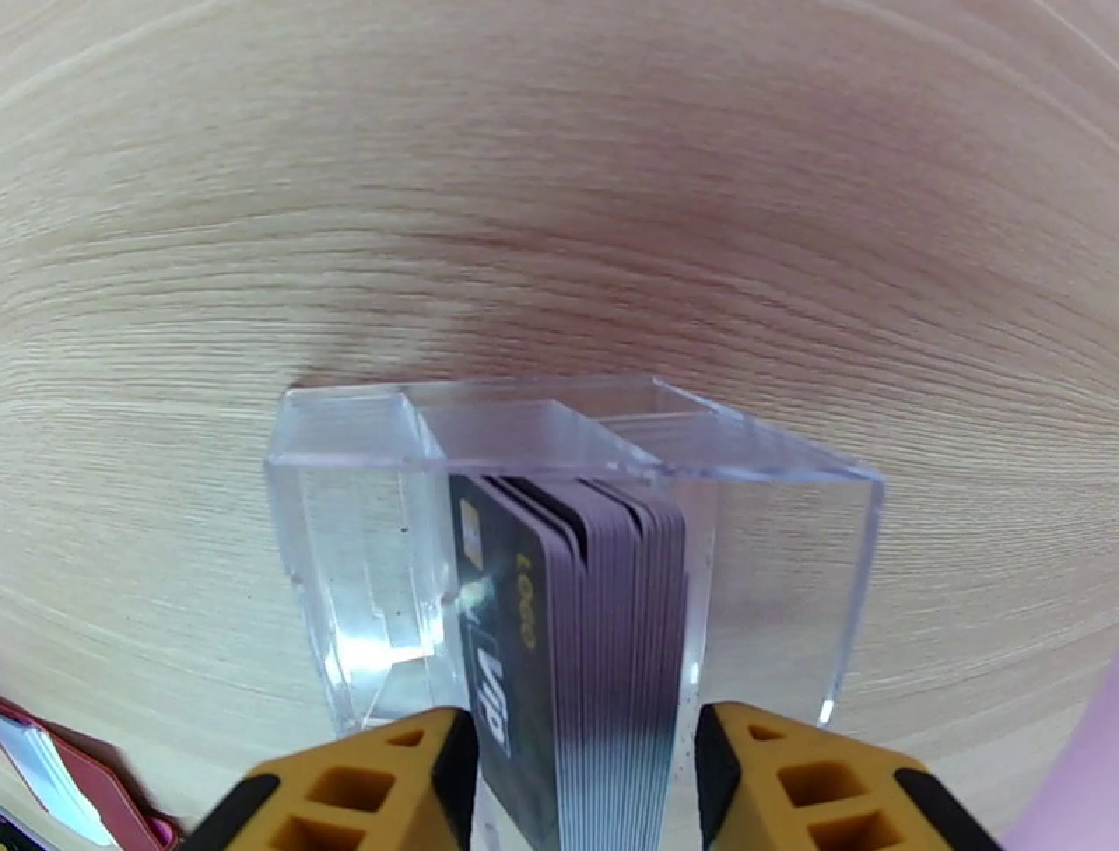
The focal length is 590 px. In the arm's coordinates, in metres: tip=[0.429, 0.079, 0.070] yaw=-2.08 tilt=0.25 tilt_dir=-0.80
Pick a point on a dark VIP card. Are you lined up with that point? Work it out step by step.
Dark VIP card: pixel (507, 550)
Going straight down, the gripper lands at: (594, 732)
Error right in the picture ≈ -0.012 m
Error up in the picture ≈ 0.032 m
Picture right, in the arm's axes = (cos(yaw), sin(yaw)) = (cos(-2.08), sin(-2.08)) = (-0.487, -0.873)
Picture up, in the arm's axes = (-sin(yaw), cos(yaw)) = (0.873, -0.487)
Move = error right × picture right + error up × picture up = -0.012 × (-0.487, -0.873) + 0.032 × (0.873, -0.487) = (0.034, -0.005) m
New position = tip + move = (0.429, 0.079) + (0.034, -0.005) = (0.463, 0.074) m
Length of the move = √(0.034² + (-0.005)²) = 0.034 m
Lined up (within 0.02 m)? 0.034 ≥ 0.02, so no
